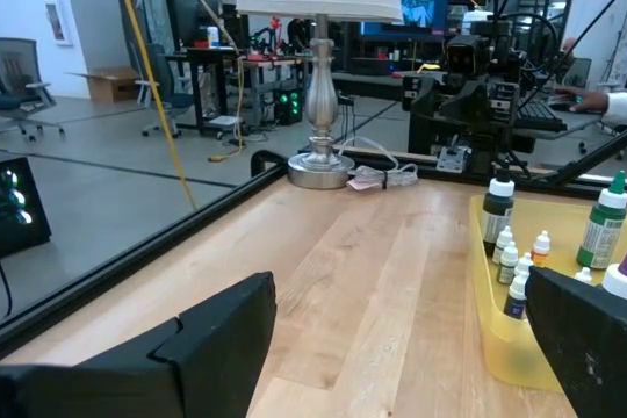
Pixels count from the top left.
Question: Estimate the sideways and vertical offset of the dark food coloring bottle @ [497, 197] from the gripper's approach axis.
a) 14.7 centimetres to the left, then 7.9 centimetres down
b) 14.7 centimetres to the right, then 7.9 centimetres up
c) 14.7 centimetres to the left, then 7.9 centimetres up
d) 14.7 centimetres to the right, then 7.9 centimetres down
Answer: d

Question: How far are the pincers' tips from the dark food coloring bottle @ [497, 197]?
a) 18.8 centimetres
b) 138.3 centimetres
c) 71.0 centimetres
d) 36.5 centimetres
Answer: d

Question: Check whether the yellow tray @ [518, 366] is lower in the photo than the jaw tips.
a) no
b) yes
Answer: b

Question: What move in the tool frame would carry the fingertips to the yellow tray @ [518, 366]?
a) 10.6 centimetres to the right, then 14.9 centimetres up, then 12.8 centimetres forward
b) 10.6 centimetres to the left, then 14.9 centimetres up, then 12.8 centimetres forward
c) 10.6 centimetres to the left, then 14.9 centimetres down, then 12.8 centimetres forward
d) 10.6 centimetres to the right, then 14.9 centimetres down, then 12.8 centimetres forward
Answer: d

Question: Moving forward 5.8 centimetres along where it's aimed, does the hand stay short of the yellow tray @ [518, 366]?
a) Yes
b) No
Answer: a

